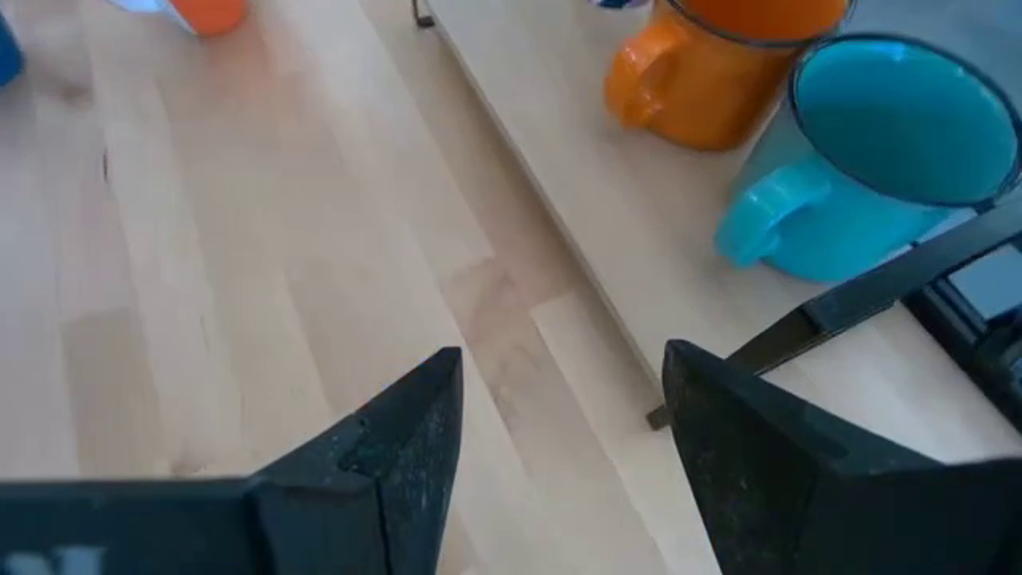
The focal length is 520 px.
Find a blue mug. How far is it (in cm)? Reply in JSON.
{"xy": [885, 150], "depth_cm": 30.2}
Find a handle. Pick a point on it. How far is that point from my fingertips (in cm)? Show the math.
Where the fingertips would meet: at (560, 377), depth ≈ 10.9 cm
Handle: at (647, 53), depth ≈ 29.6 cm
Forward = object depth - fingertip depth = 29.6 - 10.9 = 18.7 cm
Right of the fingertips ≈ 6.8 cm
Down from the fingertips ≈ -15.4 cm
Straight-line distance = √(forward² + right² + down²) = √(18.7² + 6.8² + (-15.4)²) = 25.2 cm
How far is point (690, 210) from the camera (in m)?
0.342
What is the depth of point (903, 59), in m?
0.277
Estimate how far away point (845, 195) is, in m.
0.249
